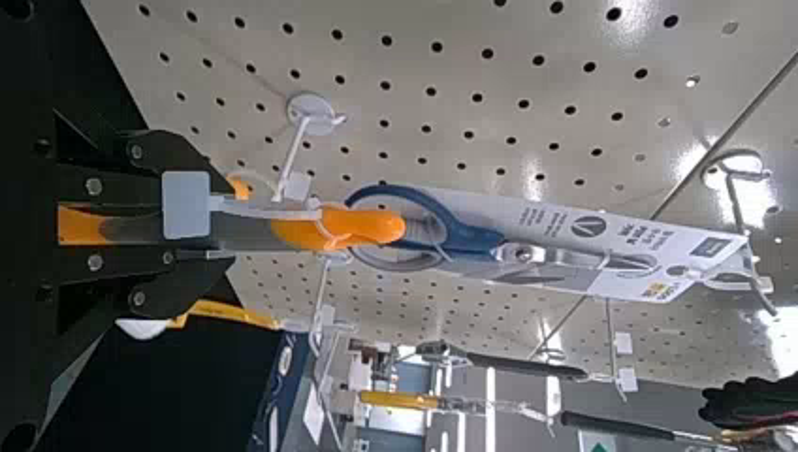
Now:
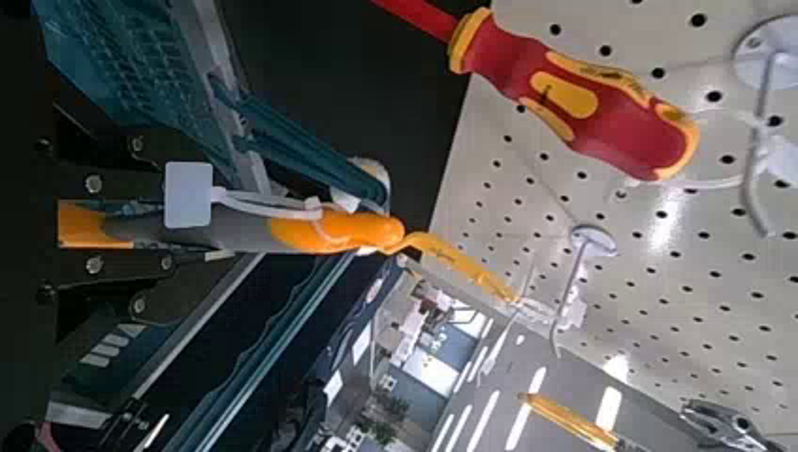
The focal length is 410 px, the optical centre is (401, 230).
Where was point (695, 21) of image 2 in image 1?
[260, 107]
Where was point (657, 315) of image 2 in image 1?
[413, 291]
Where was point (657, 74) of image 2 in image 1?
[271, 140]
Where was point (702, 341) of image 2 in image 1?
[450, 298]
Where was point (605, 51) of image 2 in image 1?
[234, 134]
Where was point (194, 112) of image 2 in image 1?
out of view
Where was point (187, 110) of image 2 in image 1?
out of view
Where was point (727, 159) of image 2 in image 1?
[348, 177]
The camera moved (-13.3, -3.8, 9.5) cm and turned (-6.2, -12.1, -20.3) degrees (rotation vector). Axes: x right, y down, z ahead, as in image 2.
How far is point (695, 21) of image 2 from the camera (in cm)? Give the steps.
Match in image 1: (260, 107)
Lens distortion: small
Without the rotation = (260, 107) rotated by (6.2, 12.1, 20.3) degrees = (404, 36)
Disparity in x = 404 - 695 = -291 px
Pixels from centre = 404 - 401 = 3 px
Depth = (focal length * move right - pixels from centre * move ahead) / disparity = (410 * (-13.3) - 3 * 9.5) / (-291) = (-5453 - 28.5) / (-291) = -5481.5 / (-291) = 18.8 cm
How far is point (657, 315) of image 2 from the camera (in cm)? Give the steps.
Match in image 1: (413, 291)
Lens distortion: small
Without the rotation = (413, 291) rotated by (6.2, 12.1, 20.3) degrees = (484, 264)
Disparity in x = 484 - 657 = -173 px
Pixels from centre = 484 - 401 = 83 px
Depth = (focal length * move right - pixels from centre * move ahead) / disparity = (410 * (-13.3) - 83 * 9.5) / (-173) = (-5453 - 788.5) / (-173) = -6241.5 / (-173) = 36.1 cm
